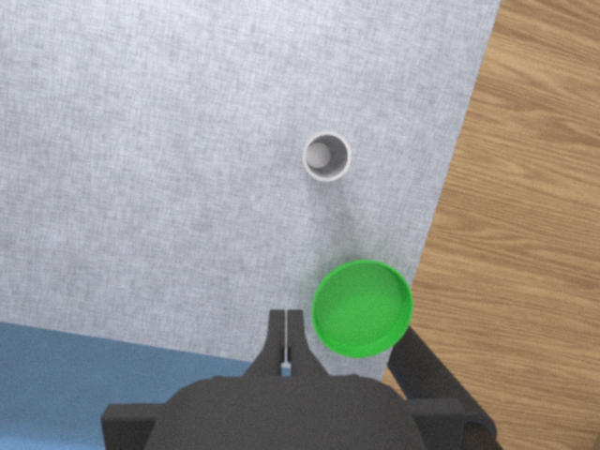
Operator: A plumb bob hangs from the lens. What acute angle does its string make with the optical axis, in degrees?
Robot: approximately 13°
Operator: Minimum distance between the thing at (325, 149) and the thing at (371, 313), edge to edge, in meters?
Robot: approximately 0.112 metres
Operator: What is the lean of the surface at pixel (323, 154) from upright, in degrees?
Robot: approximately 89°
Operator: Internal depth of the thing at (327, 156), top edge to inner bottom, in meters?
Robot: approximately 0.055 metres
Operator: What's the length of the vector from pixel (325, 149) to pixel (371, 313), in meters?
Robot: approximately 0.222 metres
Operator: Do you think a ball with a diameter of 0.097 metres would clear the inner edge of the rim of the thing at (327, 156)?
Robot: no
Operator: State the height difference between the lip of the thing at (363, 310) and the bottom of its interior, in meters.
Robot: approximately 0.017 metres
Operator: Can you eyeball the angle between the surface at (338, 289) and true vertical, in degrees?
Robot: approximately 90°
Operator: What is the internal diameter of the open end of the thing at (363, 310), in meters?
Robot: approximately 0.126 metres
